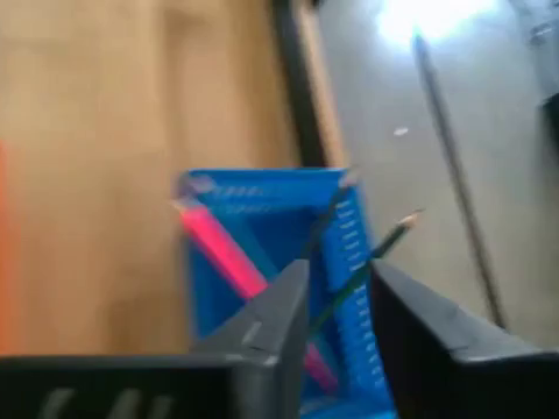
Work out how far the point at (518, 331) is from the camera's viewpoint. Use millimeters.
About 1559 millimeters.
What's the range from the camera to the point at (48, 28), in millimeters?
About 250 millimeters.
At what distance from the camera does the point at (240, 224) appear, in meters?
About 0.263 meters.
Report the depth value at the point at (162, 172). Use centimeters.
About 25.5 centimeters.
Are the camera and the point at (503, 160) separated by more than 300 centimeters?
No.
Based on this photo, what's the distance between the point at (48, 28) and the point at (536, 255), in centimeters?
About 208.7 centimeters.
